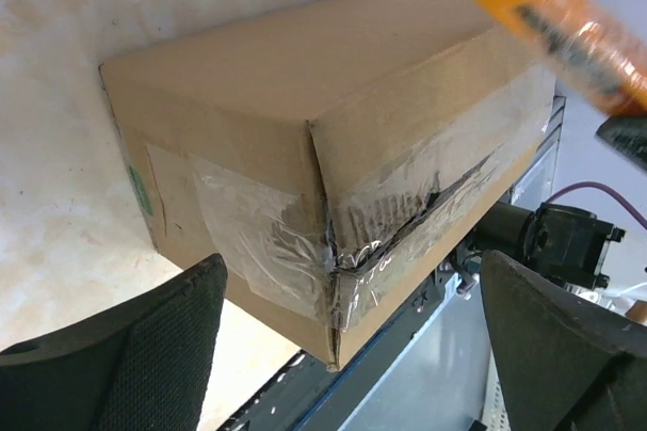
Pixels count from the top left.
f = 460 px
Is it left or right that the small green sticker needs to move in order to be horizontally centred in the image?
Right.
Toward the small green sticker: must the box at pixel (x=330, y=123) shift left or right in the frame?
Left.
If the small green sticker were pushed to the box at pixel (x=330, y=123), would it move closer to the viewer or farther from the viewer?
Closer.
